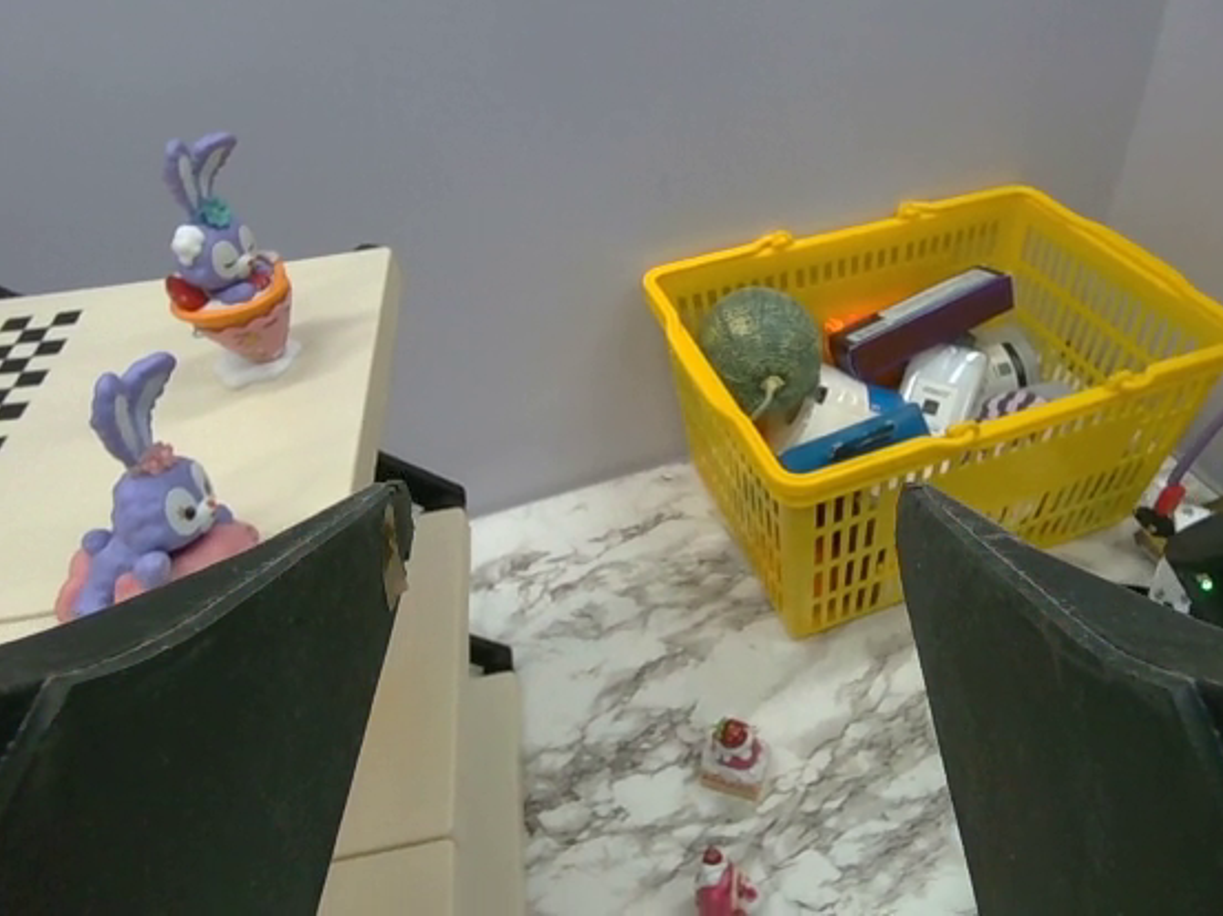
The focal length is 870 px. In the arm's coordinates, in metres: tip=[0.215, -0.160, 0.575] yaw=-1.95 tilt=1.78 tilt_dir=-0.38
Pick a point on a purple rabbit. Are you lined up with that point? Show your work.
Purple rabbit: pixel (222, 262)
Spot straight below the gripper: (675, 869)
Gap right in the picture ≈ -0.192 m
Gap up in the picture ≈ 0.217 m
Picture right, in the arm's axes = (cos(yaw), sin(yaw)) = (cos(-1.95), sin(-1.95)) = (-0.370, -0.929)
Picture up, in the arm's axes = (-sin(yaw), cos(yaw)) = (0.929, -0.370)
Move = gap right × picture right + gap up × picture up = -0.192 × (-0.370, -0.929) + 0.217 × (0.929, -0.370) = (0.273, 0.098) m
New position = tip + move = (0.215, -0.160) + (0.273, 0.098) = (0.488, -0.062) m
Length of the move = √(0.273² + 0.098²) = 0.290 m
Lined up (within 0.02 m)? 0.290 ≥ 0.02, so no
